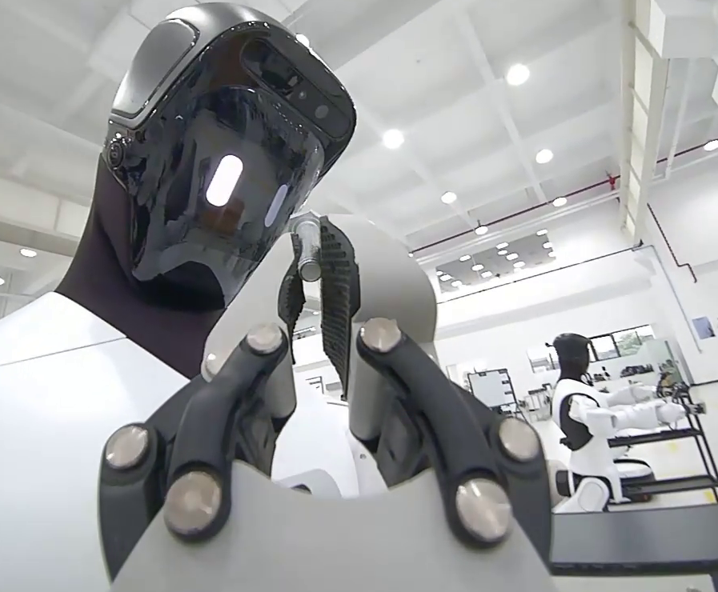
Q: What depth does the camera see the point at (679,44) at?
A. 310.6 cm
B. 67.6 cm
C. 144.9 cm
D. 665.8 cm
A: A.
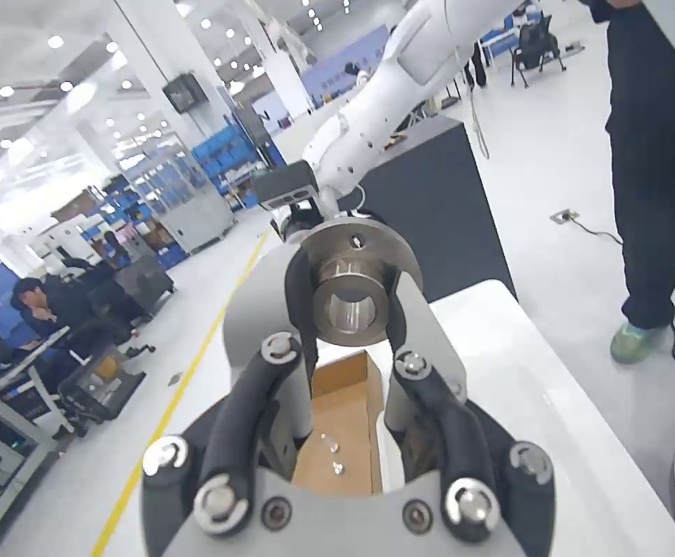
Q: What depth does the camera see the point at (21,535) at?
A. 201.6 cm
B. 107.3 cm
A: A.
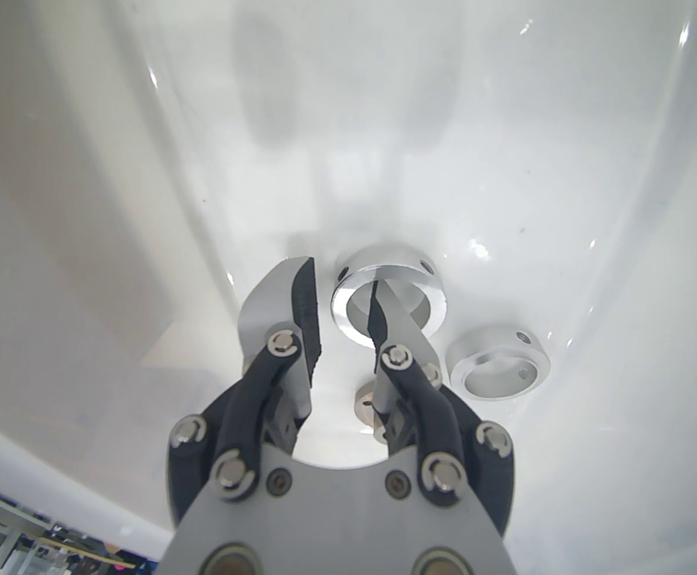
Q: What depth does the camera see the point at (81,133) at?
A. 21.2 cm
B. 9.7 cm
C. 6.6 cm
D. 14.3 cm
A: B.
